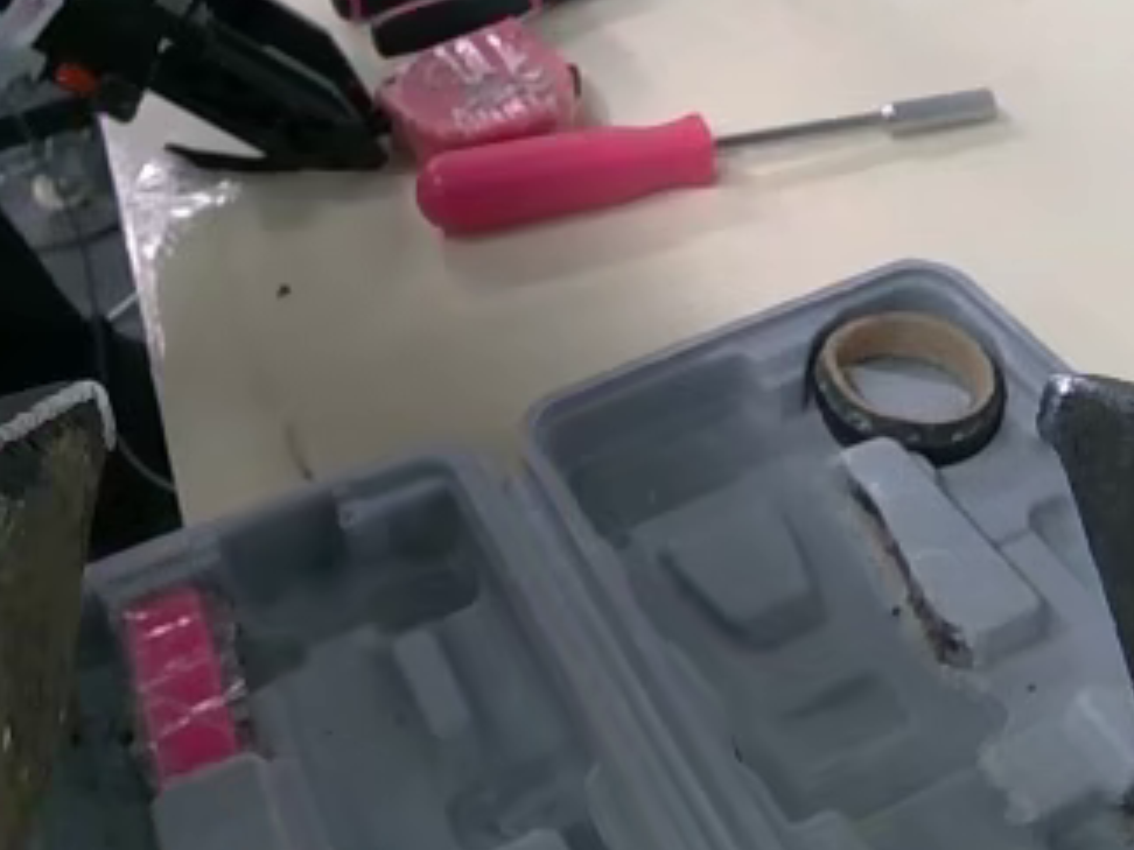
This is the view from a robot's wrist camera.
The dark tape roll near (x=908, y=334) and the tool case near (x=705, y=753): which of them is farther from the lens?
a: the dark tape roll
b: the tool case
a

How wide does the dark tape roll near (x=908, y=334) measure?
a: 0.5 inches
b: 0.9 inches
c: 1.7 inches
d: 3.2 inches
c

